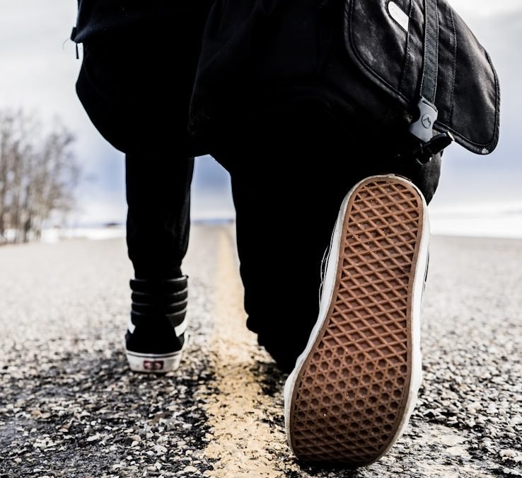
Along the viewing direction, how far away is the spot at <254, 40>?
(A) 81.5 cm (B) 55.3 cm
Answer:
A
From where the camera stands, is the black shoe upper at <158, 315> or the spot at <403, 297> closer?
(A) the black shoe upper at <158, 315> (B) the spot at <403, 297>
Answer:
B
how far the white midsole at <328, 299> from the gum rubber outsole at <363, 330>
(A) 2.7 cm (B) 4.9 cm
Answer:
B
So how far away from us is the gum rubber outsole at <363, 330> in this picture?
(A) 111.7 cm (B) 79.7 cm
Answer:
B
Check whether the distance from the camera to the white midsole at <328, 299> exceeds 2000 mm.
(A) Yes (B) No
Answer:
B
